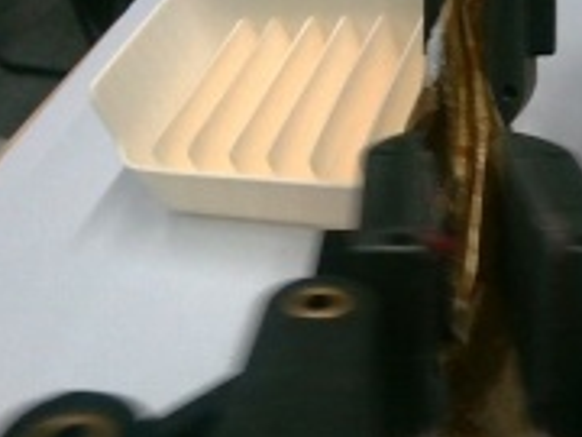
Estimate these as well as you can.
From where this photo was taken, how far away is the spot at (21, 27)? Give it in cm. Reply in plain English. The spot at (21, 27) lies at roughly 227.4 centimetres from the camera.
Judge whether the spot at (292, 21) lies more than 58 centimetres away from the camera. no
Depth reading at the spot at (114, 192)? Give it in cm. Reply in plain English. The spot at (114, 192) has a depth from the camera of 49.9 centimetres.
Tell me the distance from the camera to the spot at (185, 373). Give it in cm. Reply in plain English. The picture puts the spot at (185, 373) at a depth of 38.1 centimetres.
Which one is less deep in the scene, the spot at (318, 221) or the spot at (480, 221)? Reply in plain English. Between the spot at (318, 221) and the spot at (480, 221), the one more in the foreground is the spot at (480, 221).
Estimate the true distance between the spot at (185, 373) and the spot at (480, 221). Give it in cm. Reply in plain English. The straight-line distance between the spot at (185, 373) and the spot at (480, 221) is 30.5 centimetres.
What's the length of the vector from the spot at (108, 364) to the spot at (318, 221)? Give it in cm. Reply in plain English. The segment joining the spot at (108, 364) and the spot at (318, 221) has a length of 13.6 centimetres.
what depth is the spot at (108, 364) at
Give it in cm. Reply in plain English. In camera coordinates, the spot at (108, 364) has a depth of 40.2 centimetres.
